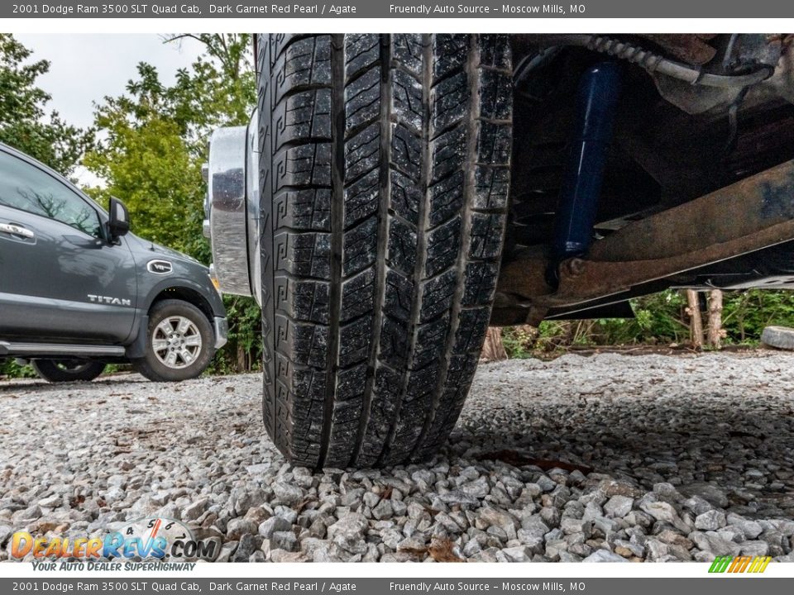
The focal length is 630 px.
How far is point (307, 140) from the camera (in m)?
0.66
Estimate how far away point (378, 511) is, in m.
0.72
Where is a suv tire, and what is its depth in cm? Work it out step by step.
Location: (376, 236)
Endpoints: (356, 464), (396, 35)
Size in pixels = √((396 - 356)² + (464 - 35)²) = 431 px
Real size ≈ 46.4 cm
Distance from the camera = focal length · real size / size in pixels = 630 · 46.4 / 431 = 67.8 cm
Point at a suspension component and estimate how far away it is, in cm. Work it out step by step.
Location: (585, 161)
Endpoints: (554, 283), (605, 62)
Size in pixels = √((605 - 554)² + (283 - 62)²) = 227 px
Real size ≈ 28.0 cm
Distance from the camera = focal length · real size / size in pixels = 630 · 28.0 / 227 = 77.7 cm
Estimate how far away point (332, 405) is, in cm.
73.2
